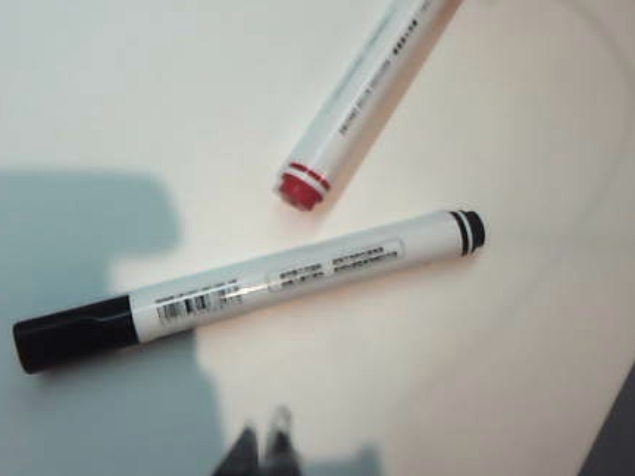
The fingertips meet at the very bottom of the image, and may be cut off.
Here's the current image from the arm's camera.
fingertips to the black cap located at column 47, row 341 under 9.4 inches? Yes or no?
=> Yes.
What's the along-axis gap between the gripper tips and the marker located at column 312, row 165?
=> Approximately 4.7 inches.
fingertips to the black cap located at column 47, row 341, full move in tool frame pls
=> Left: 2.7 inches, down: 1.8 inches, forward: 3.0 inches.
